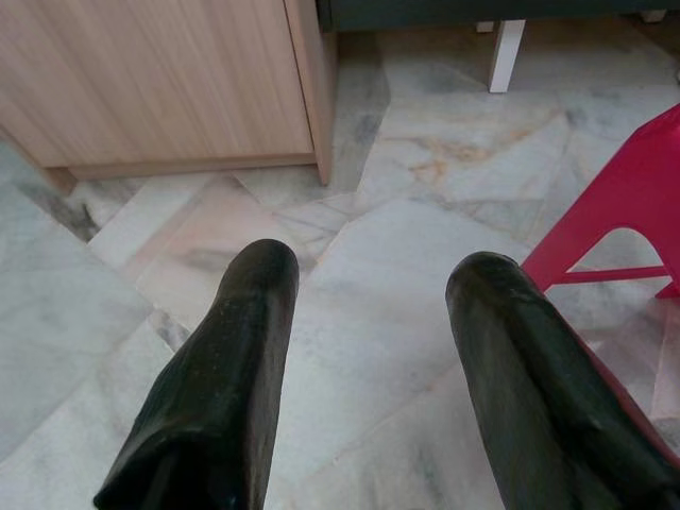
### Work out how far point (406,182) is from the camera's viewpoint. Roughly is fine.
Depth: 86 cm.

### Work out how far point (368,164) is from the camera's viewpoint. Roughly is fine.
Depth: 90 cm.

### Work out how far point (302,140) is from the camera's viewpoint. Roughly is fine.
Depth: 77 cm.

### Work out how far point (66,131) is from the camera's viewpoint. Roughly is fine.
Depth: 77 cm.

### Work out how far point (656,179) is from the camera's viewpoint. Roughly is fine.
Depth: 29 cm.

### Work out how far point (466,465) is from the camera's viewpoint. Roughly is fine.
Depth: 58 cm.

